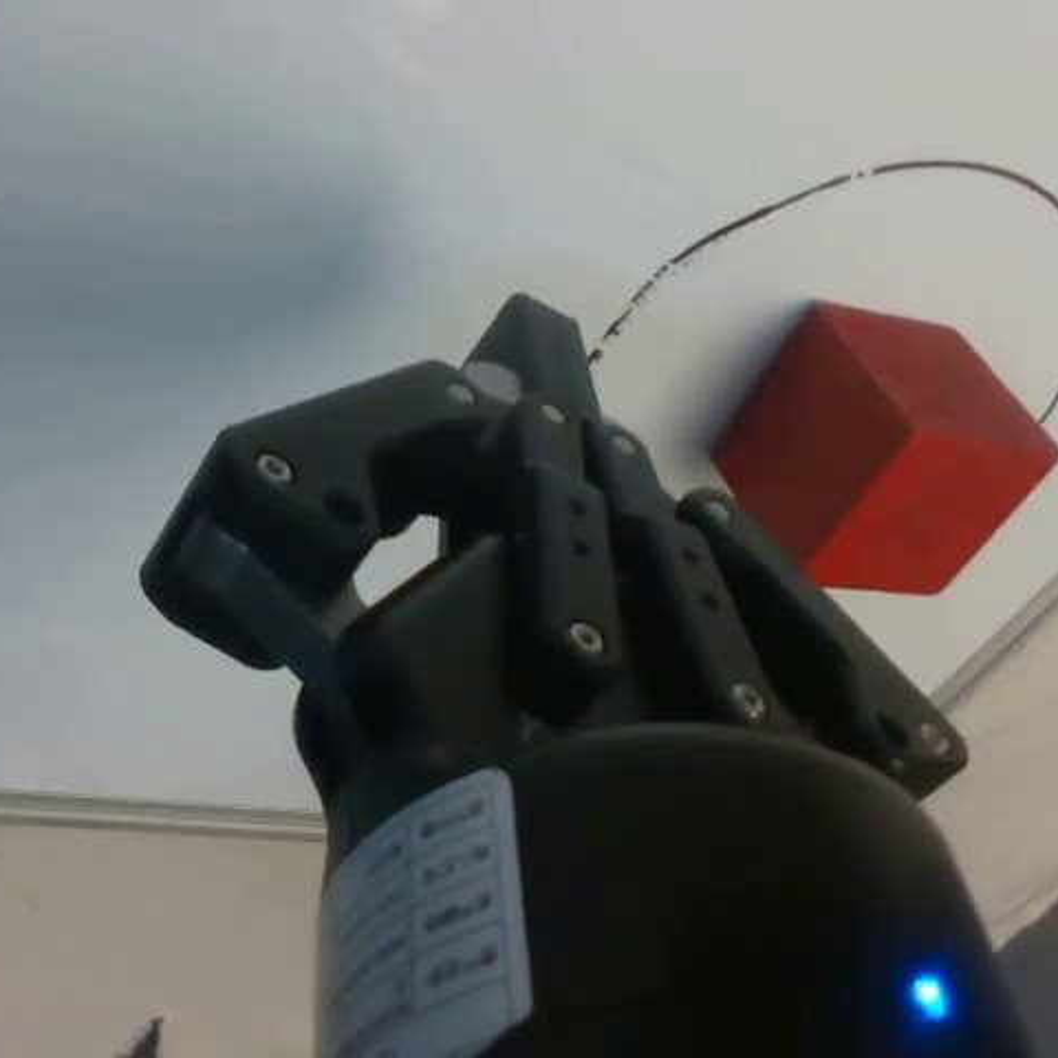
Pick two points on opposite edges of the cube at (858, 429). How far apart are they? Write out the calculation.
Physical size ≈ 7.1 cm
Edge pixels: (776, 347), (977, 549)
Size in pixels = √((977 − 776)² + (549 − 347)²) = 285 px
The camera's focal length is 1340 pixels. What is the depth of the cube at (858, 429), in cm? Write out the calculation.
Distance from the camera = focal length × physical size ÷ size in pixels = 1340 × 7.1 ÷ 285 = 33.4 cm
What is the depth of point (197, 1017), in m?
0.548
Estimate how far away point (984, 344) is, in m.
0.372
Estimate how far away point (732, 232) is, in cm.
32.5
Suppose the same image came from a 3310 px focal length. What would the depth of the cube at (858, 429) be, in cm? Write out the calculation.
Distance from the camera = focal length × physical size ÷ size in pixels = 3310 × 7.1 ÷ 285 = 82.5 cm
